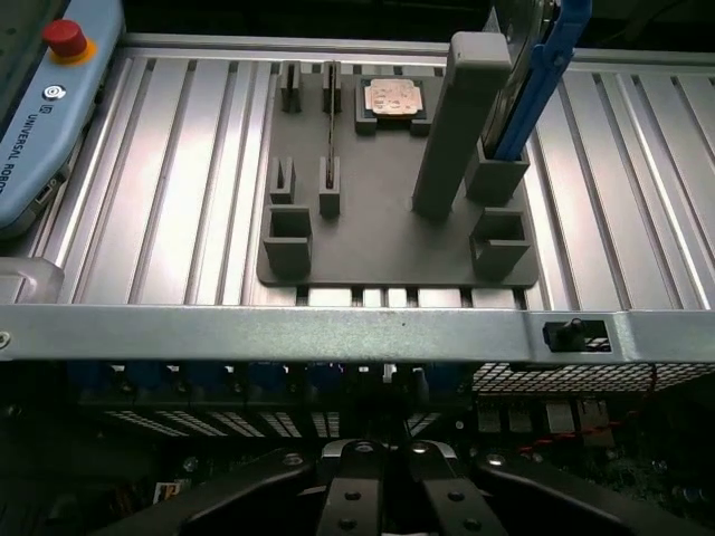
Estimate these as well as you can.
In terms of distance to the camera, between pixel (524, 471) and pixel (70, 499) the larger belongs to pixel (70, 499).
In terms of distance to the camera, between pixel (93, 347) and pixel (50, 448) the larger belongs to pixel (50, 448).
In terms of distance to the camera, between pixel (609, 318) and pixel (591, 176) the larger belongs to pixel (591, 176).
